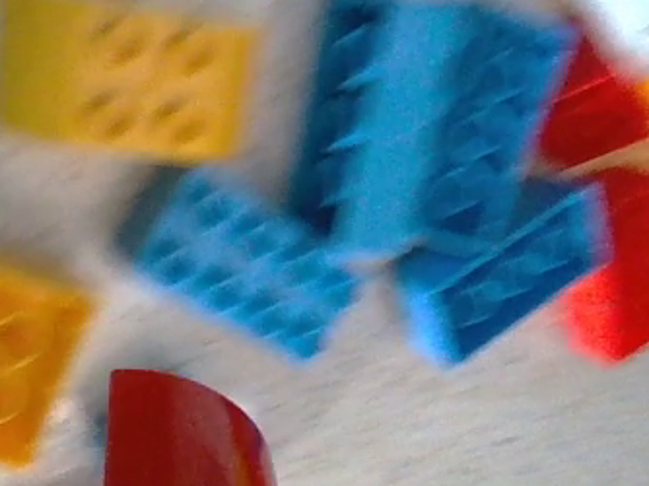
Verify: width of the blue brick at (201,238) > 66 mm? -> No
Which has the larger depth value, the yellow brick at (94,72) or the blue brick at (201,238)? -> the blue brick
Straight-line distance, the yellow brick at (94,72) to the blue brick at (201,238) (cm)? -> About 4.7 cm apart.
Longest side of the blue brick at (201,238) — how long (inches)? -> close to 2.5 in
